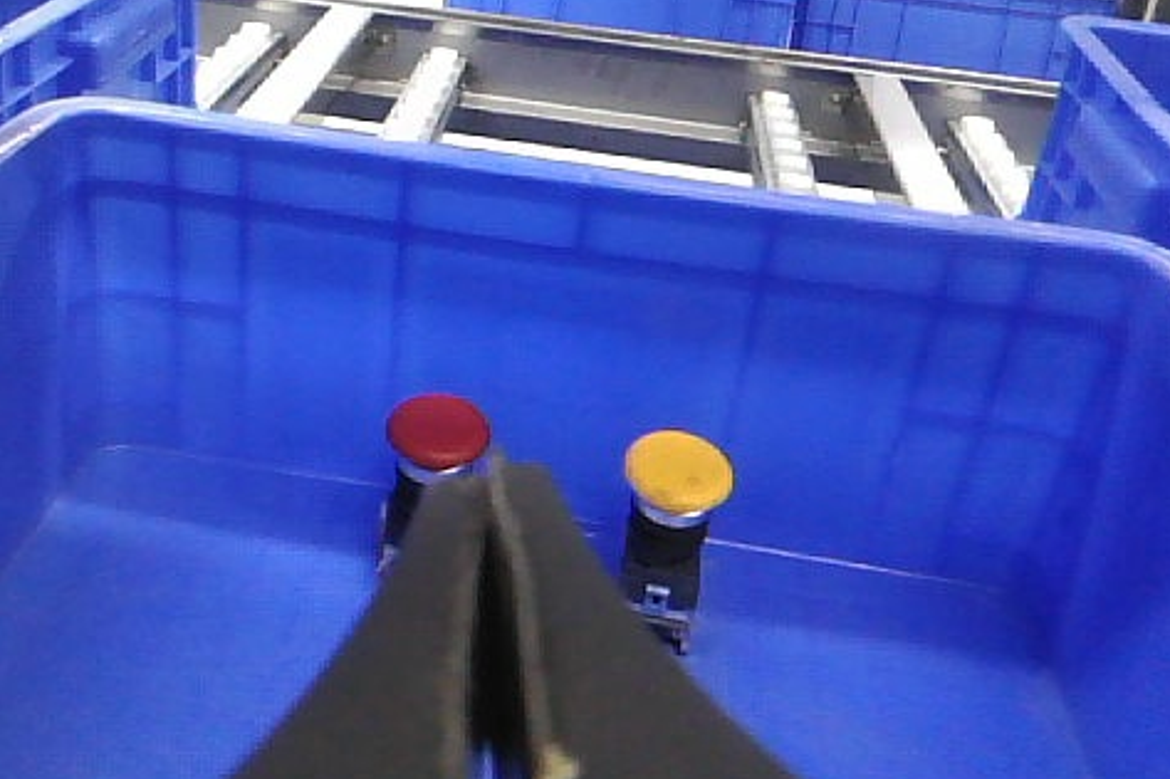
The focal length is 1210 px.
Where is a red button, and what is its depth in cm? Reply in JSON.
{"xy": [436, 431], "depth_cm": 43.3}
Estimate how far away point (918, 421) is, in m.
0.457
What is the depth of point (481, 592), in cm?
9.2
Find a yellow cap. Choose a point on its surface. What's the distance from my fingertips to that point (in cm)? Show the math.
Where the fingertips would meet: pixel (488, 562), depth ≈ 11.7 cm
Yellow cap: pixel (678, 471), depth ≈ 42.2 cm
Ahead = object depth - fingertip depth = 42.2 - 11.7 = 30.5 cm
Right of the fingertips ≈ 6.8 cm
Down from the fingertips ≈ 5.1 cm
Straight-line distance = √(ahead² + right² + down²) = √(30.5² + 6.8² + 5.1²) = 31.7 cm
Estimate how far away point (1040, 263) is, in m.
0.425
